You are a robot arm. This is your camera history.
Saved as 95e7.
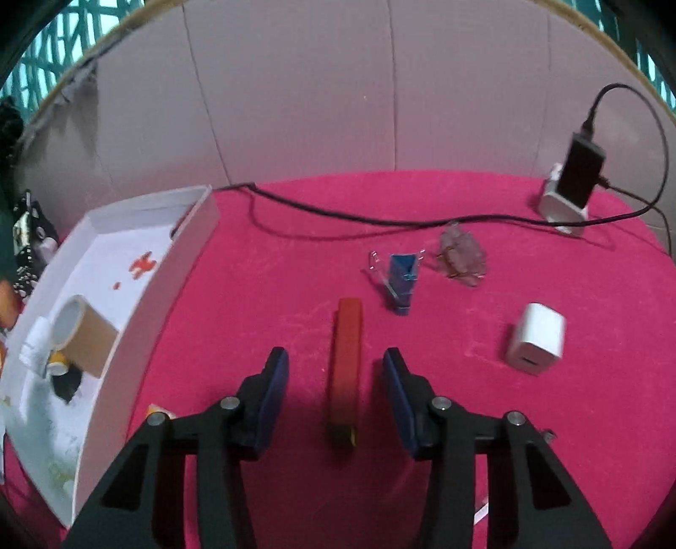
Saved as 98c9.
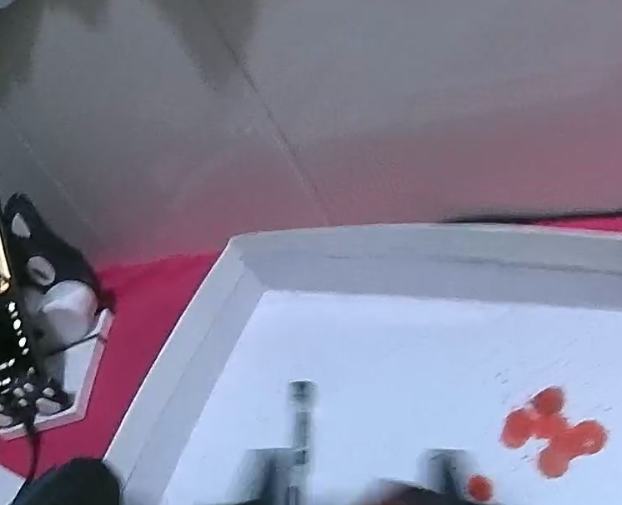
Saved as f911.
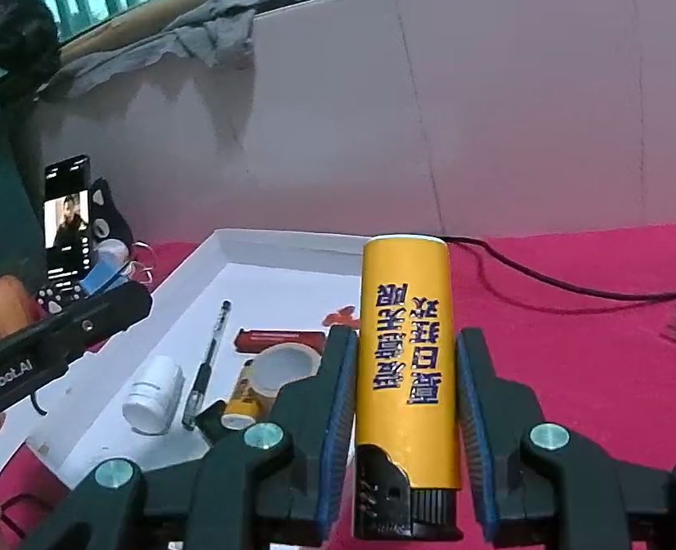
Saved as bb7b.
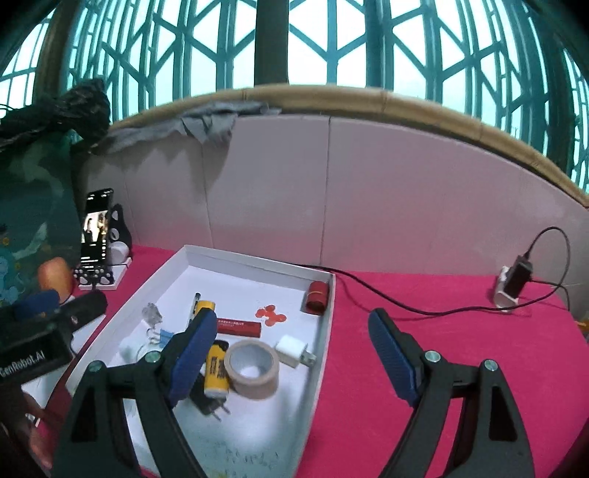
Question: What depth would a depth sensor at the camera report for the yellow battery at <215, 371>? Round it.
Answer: About 7 inches.

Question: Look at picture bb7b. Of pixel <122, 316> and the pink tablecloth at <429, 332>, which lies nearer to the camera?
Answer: Pixel <122, 316>.

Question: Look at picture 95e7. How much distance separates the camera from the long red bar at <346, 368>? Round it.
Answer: About 5 inches.

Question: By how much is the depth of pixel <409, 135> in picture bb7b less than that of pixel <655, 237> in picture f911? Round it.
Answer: 5 inches.

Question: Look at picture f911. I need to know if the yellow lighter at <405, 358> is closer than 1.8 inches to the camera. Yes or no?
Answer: No.

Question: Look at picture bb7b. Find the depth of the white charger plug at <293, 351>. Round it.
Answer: About 9 inches.

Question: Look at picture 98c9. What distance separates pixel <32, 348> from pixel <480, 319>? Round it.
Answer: About 11 inches.

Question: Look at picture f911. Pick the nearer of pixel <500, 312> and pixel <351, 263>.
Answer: Pixel <500, 312>.

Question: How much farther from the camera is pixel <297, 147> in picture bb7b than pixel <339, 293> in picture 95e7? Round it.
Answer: 5 inches.

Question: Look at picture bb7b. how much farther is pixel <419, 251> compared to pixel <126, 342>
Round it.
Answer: About 5 inches.

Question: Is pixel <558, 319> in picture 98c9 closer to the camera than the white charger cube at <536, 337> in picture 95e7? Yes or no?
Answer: No.

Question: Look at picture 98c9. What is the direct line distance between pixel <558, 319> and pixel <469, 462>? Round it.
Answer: About 3 inches.

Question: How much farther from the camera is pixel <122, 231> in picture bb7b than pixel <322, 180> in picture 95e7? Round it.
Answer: 3 inches.

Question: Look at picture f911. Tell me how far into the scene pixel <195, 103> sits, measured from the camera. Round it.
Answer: About 19 inches.

